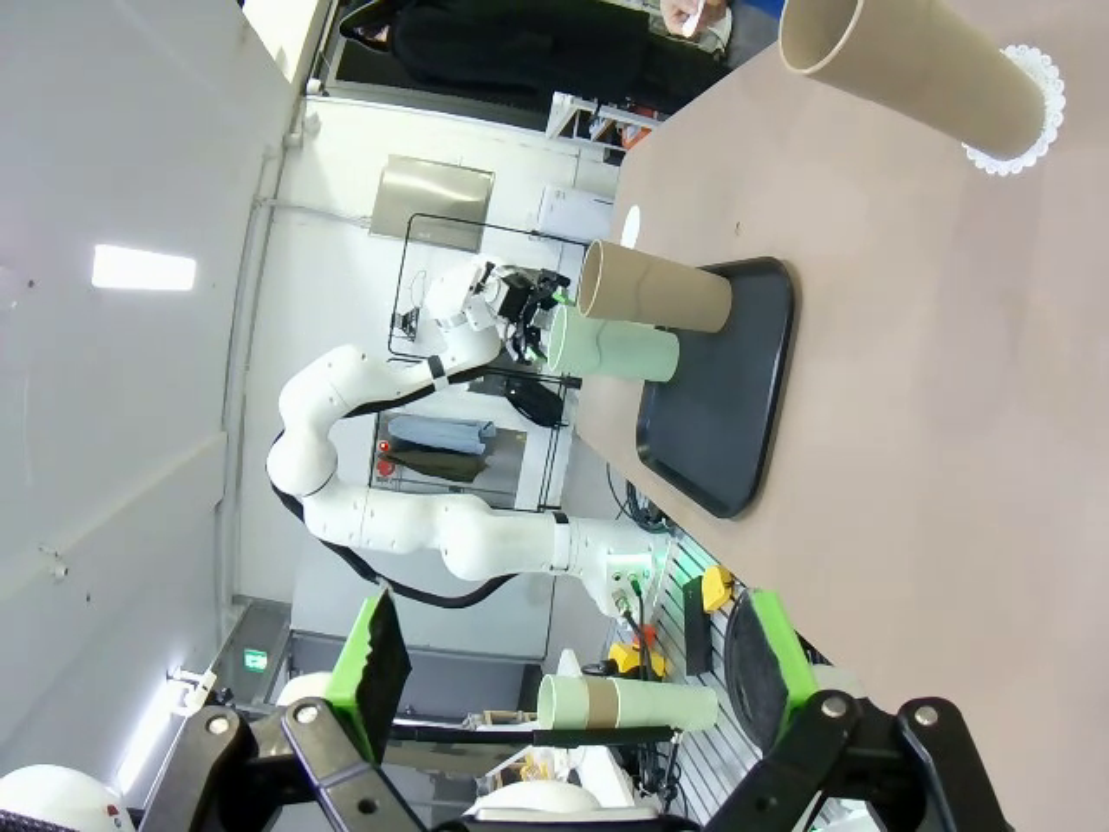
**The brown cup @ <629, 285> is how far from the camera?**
Approx. 0.631 meters

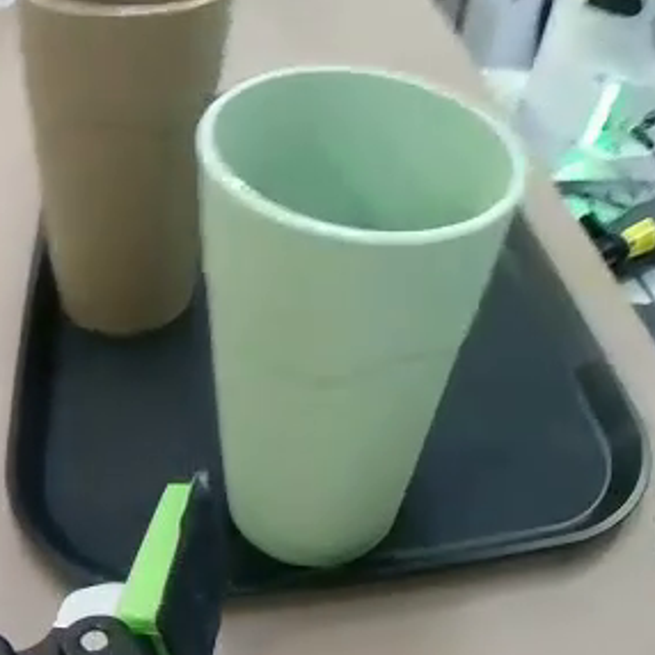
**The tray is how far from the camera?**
Approx. 0.334 meters

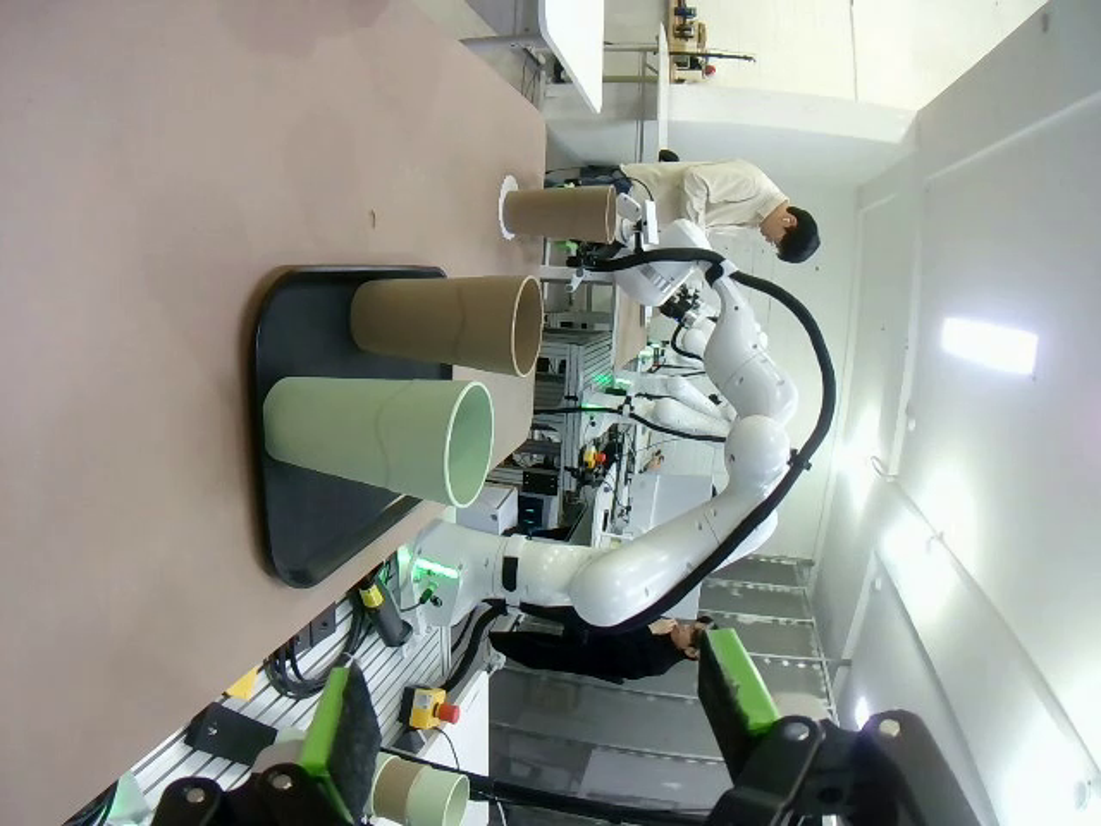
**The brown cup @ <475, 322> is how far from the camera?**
Approx. 0.479 meters

